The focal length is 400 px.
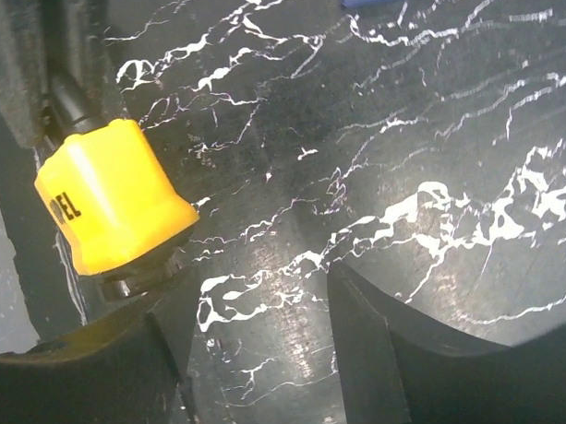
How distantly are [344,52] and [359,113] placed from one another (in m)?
0.051

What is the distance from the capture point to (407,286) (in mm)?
293

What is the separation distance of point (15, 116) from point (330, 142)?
0.236 meters

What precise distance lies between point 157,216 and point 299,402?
0.817 ft

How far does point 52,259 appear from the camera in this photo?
1.155ft

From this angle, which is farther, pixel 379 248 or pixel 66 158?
pixel 379 248

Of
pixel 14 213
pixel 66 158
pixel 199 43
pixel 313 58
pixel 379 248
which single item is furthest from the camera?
pixel 14 213

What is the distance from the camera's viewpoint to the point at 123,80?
352 millimetres

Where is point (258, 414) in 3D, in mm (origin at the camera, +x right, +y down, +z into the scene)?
(-19, 158, 307)

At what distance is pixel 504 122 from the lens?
0.289 m

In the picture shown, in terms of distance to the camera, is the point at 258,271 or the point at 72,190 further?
the point at 258,271

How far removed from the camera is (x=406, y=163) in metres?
0.300

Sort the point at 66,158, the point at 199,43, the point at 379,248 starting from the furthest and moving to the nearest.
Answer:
the point at 199,43
the point at 379,248
the point at 66,158

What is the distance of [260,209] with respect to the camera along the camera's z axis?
31.9 centimetres

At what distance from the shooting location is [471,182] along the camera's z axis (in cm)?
29.0

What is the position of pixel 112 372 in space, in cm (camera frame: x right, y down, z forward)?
(-3.3, 3.1, 7.4)

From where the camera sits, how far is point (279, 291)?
1.021ft

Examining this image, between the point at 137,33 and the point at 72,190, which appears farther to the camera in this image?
the point at 137,33

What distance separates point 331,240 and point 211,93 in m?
0.157

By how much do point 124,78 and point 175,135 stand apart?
2.96 inches

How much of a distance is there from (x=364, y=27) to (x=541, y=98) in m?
0.137

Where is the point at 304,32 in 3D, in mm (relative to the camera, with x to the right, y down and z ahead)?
(17, -143, 322)

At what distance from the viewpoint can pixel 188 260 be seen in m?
0.327
